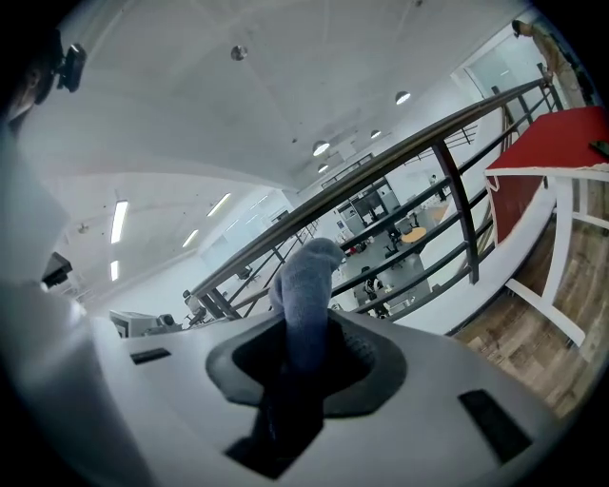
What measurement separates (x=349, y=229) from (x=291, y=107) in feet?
23.19

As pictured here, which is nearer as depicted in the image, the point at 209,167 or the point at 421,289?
the point at 209,167

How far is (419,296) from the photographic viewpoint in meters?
3.62

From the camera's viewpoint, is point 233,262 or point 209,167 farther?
point 209,167

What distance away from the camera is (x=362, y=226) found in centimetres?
864.4

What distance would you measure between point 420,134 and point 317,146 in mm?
3834

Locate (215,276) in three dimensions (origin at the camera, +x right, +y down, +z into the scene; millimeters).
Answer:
(-574, 233, 829)

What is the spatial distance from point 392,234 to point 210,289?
756.0cm

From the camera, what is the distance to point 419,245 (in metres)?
0.64

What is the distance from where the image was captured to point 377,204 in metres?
8.23

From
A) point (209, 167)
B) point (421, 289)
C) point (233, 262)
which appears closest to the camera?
point (233, 262)

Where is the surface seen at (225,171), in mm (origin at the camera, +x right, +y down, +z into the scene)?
(-1274, -1101, 2039)

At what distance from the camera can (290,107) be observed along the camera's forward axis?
9.851 feet

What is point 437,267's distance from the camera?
65.6cm

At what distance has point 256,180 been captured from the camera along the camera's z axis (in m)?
3.13

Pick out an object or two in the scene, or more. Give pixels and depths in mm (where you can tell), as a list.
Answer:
- cloth (305, 285)
- handrail (401, 151): 495 mm

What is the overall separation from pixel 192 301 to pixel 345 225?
8397 millimetres

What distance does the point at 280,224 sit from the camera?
662mm
